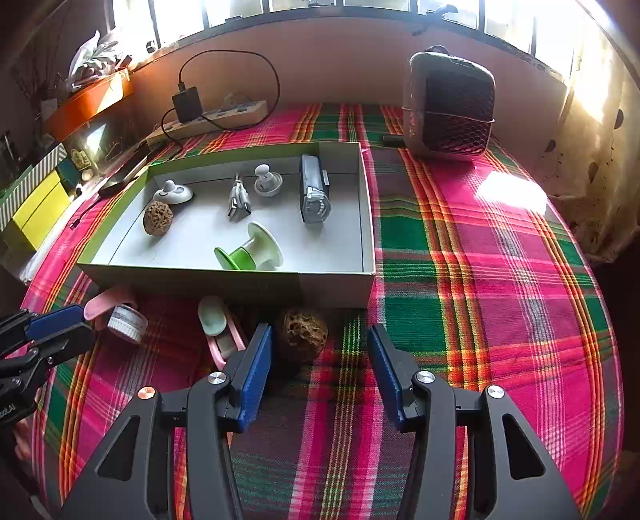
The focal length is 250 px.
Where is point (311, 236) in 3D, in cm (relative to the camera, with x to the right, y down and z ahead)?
(-0.5, -2.3, 18.0)

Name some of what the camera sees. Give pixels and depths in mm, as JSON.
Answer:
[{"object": "pink clip", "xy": [222, 336], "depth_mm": 117}, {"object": "plaid cloth", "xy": [459, 280], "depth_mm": 150}, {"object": "loose walnut", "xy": [300, 335], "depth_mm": 112}]

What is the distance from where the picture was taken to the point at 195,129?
0.36 metres

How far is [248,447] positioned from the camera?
9.8 centimetres

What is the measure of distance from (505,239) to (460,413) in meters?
0.18

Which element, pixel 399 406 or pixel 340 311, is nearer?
pixel 399 406

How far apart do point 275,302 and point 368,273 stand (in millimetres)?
57

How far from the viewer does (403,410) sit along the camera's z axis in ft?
0.22

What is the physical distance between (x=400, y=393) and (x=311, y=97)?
1.710 feet

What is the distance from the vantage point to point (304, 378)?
4.76 inches

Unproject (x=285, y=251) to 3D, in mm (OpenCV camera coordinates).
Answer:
(-23, -12, 173)

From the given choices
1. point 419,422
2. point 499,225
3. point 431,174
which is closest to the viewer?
point 419,422

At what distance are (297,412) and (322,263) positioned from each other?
3.74 inches

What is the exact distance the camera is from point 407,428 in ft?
0.21

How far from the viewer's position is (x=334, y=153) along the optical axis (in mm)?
210

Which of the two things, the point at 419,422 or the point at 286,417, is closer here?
the point at 419,422

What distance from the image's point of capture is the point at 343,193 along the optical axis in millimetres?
209

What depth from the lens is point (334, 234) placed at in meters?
0.18
